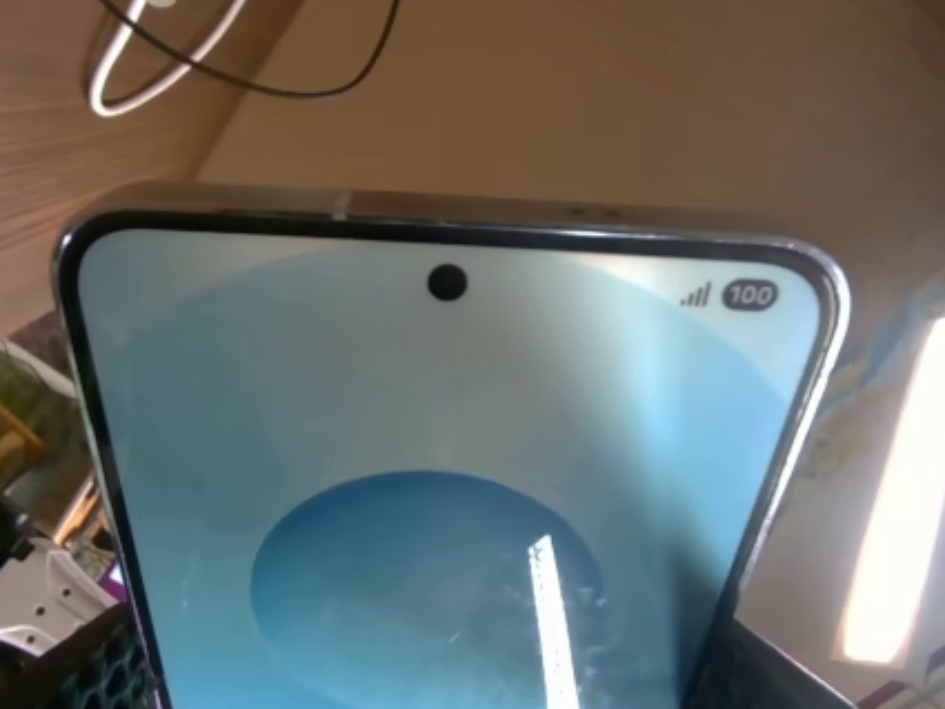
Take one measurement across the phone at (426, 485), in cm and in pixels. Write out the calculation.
Actual size ≈ 7.3 cm
Endpoints: (103, 485), (781, 485)
Apparent size = 781 - 103 = 678 px
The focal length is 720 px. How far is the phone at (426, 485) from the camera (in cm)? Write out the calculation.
Distance = focal length × actual size / apparent size = 720 × 7.3 / 678 = 7.8 cm
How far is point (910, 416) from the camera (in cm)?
233.8
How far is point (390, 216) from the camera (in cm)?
6.5
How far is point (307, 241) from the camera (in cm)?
6.5
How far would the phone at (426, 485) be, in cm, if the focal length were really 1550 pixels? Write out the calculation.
Distance = focal length × actual size / apparent size = 1550 × 7.3 / 678 = 16.7 cm
